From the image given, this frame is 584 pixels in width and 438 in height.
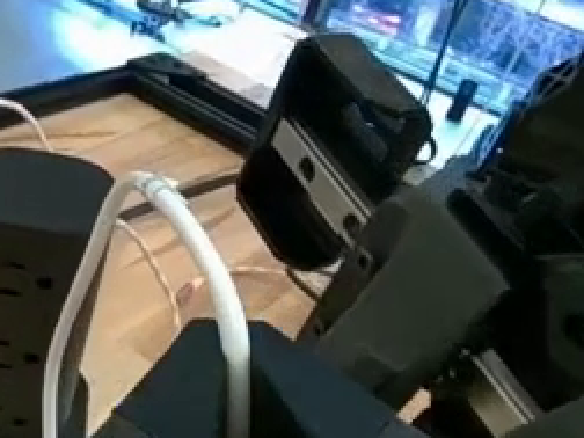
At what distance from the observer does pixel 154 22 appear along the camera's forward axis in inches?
131.55

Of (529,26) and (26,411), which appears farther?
(529,26)

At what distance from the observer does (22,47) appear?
280.3cm

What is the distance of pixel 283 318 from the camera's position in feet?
1.752

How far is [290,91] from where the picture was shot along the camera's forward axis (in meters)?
0.204

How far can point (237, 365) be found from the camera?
3.59 inches

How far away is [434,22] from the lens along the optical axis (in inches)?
134.23

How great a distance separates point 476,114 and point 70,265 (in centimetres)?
316.2

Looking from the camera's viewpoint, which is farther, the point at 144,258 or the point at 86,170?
the point at 144,258

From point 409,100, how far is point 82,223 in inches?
5.61

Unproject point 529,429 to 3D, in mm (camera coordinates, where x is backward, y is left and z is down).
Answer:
(-143, -41, 38)

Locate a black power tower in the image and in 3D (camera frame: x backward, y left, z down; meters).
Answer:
[10,330], at (-0.289, 0.114, 0.045)

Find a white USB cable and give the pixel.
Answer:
(216, 281)

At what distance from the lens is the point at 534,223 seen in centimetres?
16.9

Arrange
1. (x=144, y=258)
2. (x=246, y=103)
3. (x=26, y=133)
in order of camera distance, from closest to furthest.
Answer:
(x=144, y=258), (x=26, y=133), (x=246, y=103)

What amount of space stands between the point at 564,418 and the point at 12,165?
0.231m

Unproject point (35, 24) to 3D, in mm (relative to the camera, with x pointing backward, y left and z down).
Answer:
(-3058, 1085, -831)

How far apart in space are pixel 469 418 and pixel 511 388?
0.040 ft

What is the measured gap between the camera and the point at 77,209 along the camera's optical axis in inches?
11.22
